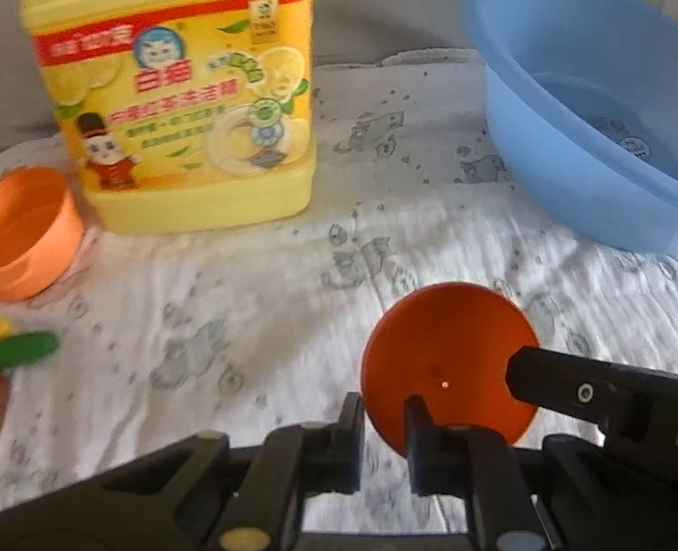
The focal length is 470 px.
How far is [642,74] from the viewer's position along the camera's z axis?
34.0 centimetres

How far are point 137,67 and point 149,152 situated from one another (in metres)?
0.052

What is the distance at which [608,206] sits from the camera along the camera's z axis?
24.4 centimetres

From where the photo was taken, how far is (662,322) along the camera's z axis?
24.9cm

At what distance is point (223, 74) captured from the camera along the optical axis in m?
0.208

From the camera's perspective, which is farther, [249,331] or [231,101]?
[249,331]

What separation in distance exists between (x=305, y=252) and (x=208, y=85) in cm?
11.3

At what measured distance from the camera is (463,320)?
159mm

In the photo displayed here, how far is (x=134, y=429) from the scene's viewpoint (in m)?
0.212

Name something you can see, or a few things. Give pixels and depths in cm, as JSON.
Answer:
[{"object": "white cloth", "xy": [251, 279], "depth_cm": 26.6}]

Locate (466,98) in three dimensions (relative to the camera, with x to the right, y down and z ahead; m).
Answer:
(0.098, -0.141, 0.344)

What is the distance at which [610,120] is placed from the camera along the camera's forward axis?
14.34 inches

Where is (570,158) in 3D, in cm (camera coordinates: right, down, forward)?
(12.7, -6.7, 23.3)

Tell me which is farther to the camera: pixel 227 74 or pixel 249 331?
pixel 249 331

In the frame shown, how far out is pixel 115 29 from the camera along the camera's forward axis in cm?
17.8

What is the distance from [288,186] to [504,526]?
241 mm

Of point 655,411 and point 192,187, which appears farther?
point 192,187

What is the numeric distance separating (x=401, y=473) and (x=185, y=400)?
113mm
